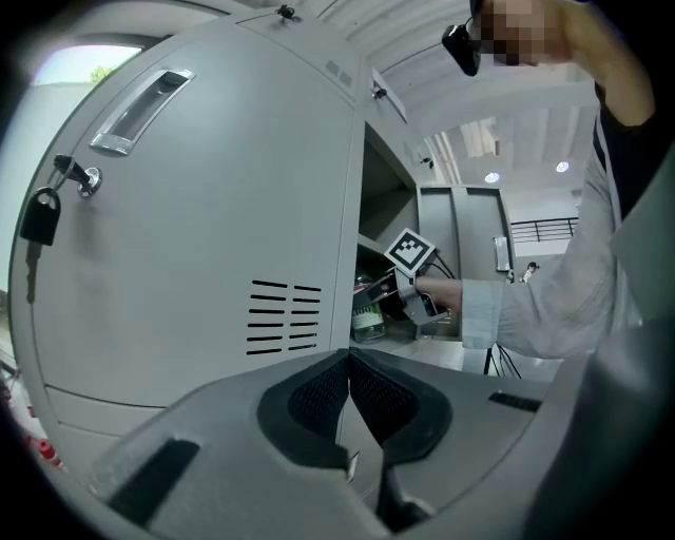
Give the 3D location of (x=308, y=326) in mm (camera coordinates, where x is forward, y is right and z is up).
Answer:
(145, -31, -53)

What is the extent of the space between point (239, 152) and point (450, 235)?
450 mm

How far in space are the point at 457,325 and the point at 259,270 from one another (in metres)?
0.414

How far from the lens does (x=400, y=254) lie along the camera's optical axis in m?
0.259

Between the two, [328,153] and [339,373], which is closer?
[339,373]

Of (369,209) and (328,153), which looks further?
(369,209)

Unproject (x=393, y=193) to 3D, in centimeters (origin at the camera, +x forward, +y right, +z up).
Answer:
(47.2, 16.9, 24.9)

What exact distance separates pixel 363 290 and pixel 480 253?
32.3 cm

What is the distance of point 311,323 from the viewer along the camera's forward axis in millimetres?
147

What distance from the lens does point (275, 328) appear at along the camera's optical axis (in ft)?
0.401

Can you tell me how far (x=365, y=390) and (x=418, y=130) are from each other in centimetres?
94.1

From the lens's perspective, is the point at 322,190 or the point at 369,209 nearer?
the point at 322,190

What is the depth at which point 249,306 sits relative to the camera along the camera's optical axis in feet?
0.356

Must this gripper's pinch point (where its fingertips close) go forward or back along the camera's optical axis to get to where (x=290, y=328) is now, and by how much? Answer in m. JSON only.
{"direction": "forward", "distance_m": 0.022}

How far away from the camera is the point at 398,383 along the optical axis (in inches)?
2.50

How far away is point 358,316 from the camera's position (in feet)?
0.995

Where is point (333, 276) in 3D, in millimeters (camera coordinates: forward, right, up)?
(169, -8, -7)

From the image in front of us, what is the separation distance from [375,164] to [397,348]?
1.385ft

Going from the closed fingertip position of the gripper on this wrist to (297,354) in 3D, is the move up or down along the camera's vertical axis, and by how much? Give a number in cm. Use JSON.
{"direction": "down", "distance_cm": 2.4}

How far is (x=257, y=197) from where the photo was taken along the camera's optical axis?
114 millimetres

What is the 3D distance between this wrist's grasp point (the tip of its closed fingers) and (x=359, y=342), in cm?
21.6

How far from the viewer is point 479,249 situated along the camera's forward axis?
1.080ft

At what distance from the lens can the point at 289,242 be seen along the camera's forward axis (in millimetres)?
134

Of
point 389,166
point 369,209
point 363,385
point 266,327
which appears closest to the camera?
point 363,385

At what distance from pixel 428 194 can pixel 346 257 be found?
0.382 m

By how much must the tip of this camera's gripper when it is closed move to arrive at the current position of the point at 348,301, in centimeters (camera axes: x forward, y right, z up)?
(7.4, 0.0, 1.8)

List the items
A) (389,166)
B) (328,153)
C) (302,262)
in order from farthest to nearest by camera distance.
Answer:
(389,166)
(328,153)
(302,262)
